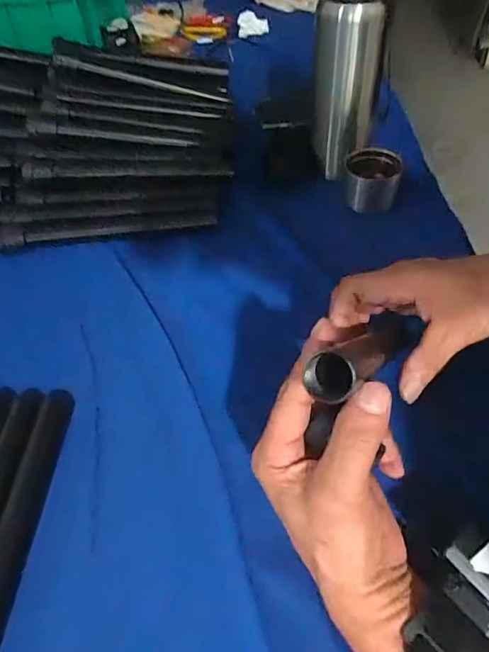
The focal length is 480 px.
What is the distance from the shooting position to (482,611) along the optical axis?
0.256 metres

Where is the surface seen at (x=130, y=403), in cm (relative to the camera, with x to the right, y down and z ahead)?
(-9.6, 6.5, 39.9)

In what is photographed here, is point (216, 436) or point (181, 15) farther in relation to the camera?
point (181, 15)

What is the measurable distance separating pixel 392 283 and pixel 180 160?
13.76 inches

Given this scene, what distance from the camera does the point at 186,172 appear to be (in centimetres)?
56.8

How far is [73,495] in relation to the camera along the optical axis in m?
0.352

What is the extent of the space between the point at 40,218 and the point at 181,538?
40.0cm

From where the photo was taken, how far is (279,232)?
0.537 meters

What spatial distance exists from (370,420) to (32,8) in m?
0.840

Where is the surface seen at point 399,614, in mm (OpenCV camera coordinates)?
(79, 147, 243)

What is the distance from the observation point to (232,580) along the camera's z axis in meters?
0.326

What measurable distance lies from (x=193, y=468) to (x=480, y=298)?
0.785ft

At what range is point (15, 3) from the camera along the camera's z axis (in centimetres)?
74.1

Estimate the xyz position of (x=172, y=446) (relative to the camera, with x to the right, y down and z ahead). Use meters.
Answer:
(-0.057, 0.095, 0.376)

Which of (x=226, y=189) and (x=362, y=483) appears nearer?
(x=362, y=483)

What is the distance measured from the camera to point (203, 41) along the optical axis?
92.3 cm

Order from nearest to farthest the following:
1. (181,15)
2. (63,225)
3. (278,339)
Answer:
1. (278,339)
2. (63,225)
3. (181,15)

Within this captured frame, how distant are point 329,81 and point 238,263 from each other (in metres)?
0.227

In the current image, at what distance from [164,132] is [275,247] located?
22.3 cm

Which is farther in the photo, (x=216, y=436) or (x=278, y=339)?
(x=278, y=339)

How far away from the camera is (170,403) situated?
0.401m

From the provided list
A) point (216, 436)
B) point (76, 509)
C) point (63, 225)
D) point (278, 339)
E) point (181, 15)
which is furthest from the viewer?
point (181, 15)

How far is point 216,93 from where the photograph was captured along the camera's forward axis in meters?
0.676
